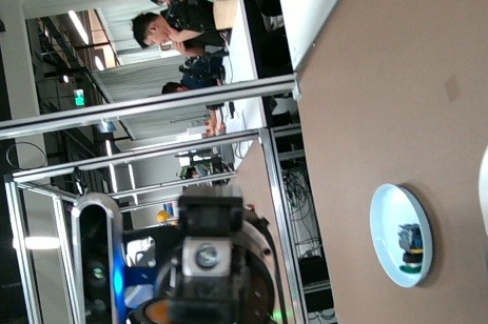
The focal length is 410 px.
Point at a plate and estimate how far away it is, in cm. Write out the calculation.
Position in the image: (398, 220)
Edges: (390, 184), (412, 286)
Size in pixels = sqrt((412 - 390)^2 + (286 - 184)^2) = 104 px
Real size: about 18.0 cm
Distance = focal length * real size / size in pixels = 410 * 18.0 / 104 = 71.0 cm
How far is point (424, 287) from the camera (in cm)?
69.3
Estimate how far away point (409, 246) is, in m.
0.662
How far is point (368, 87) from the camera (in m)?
0.765
